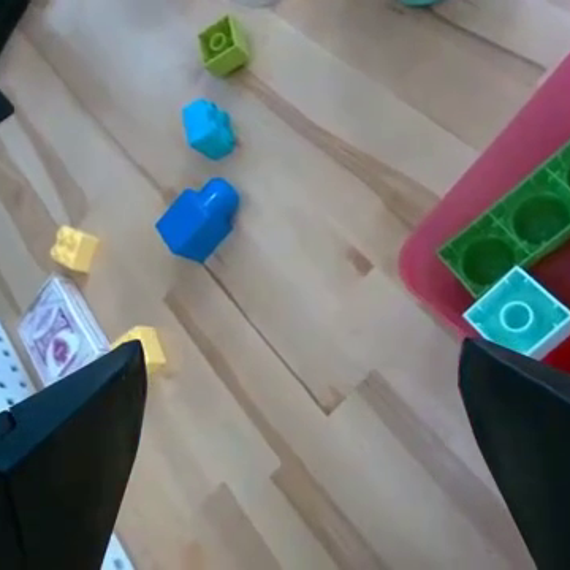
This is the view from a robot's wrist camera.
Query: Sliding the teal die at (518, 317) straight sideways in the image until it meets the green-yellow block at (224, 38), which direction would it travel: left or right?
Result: Left
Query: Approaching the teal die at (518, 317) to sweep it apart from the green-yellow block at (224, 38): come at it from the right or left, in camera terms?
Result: Left
